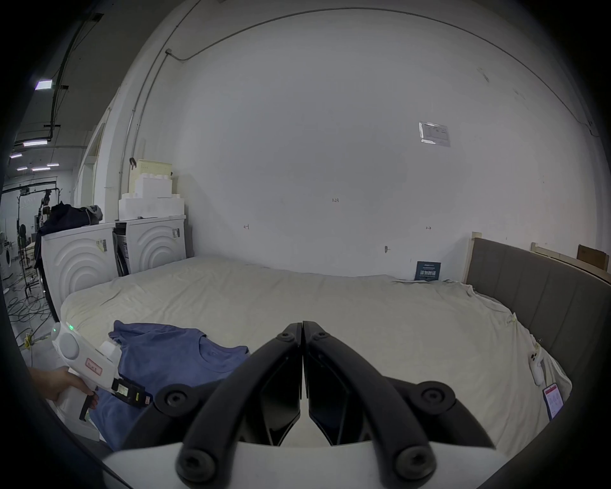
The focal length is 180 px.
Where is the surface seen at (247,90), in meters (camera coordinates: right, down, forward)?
(-0.488, -1.285, 1.090)

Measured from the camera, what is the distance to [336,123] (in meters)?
1.00

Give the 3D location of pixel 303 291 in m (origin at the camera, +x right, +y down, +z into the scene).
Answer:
(-0.011, 0.216, 0.831)

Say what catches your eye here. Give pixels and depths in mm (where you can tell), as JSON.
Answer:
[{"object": "phone", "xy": [554, 400]}, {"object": "shirt", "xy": [171, 357], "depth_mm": 332}, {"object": "grey headboard", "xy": [535, 297]}]

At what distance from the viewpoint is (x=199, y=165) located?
132.4cm

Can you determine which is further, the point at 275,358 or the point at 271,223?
the point at 271,223

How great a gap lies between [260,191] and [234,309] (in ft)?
2.81

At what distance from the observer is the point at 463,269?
0.92 m

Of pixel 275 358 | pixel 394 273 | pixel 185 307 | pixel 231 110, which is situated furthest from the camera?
pixel 231 110

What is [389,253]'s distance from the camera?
3.448ft

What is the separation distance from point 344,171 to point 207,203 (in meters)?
1.11

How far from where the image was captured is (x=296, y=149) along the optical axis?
1.09 meters

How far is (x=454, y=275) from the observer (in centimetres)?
94.0

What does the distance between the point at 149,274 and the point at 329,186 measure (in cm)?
124.9

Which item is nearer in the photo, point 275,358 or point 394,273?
point 275,358

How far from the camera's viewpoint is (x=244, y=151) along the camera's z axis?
119.0 cm

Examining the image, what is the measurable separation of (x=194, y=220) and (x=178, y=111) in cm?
136.5

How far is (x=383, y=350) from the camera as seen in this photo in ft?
1.39
